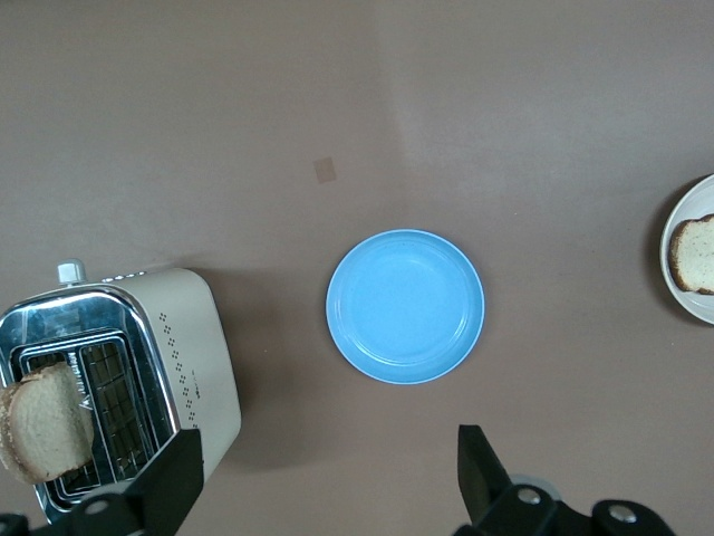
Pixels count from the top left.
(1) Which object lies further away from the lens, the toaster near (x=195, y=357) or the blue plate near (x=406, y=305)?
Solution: blue plate
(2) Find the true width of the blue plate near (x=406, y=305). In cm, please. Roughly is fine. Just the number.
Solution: 20
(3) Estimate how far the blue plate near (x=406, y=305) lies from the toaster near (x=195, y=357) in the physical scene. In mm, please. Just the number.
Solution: 260
